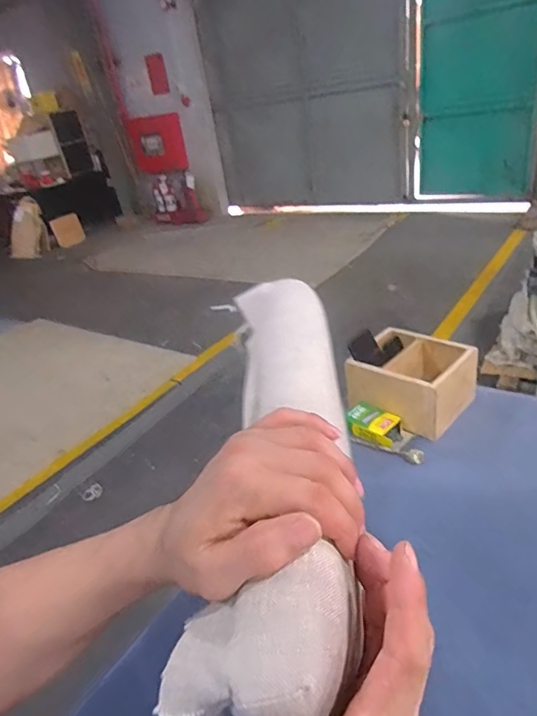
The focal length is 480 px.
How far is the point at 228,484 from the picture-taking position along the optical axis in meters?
0.264

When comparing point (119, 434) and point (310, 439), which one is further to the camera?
point (119, 434)

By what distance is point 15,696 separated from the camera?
32.5 centimetres

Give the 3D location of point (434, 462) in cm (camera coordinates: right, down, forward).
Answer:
(32.0, 20.3, 91.9)

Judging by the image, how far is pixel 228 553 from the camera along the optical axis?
251 millimetres

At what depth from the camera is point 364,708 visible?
21.1 centimetres

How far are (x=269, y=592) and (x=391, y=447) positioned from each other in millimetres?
787

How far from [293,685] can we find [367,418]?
0.846m

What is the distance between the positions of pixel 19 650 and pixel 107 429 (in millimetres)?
2425

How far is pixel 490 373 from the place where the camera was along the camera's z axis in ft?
7.573

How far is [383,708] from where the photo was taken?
0.207 m

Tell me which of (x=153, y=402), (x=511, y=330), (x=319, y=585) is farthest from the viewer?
(x=153, y=402)

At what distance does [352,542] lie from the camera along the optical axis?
0.268 meters

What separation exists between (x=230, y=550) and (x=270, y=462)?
0.053 m

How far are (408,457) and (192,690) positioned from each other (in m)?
0.781

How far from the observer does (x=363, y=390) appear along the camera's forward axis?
1.110m

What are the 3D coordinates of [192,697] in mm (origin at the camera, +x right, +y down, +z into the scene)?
(-37, 164, 227)

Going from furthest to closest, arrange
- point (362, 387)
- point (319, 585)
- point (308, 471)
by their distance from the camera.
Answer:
point (362, 387) > point (308, 471) > point (319, 585)

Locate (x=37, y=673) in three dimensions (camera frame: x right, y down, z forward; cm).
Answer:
(-16.0, 21.9, 32.4)

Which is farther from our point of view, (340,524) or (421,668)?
(340,524)

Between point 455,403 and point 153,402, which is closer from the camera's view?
point 455,403

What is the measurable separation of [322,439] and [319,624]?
0.352ft

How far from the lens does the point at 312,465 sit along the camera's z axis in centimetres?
28.1
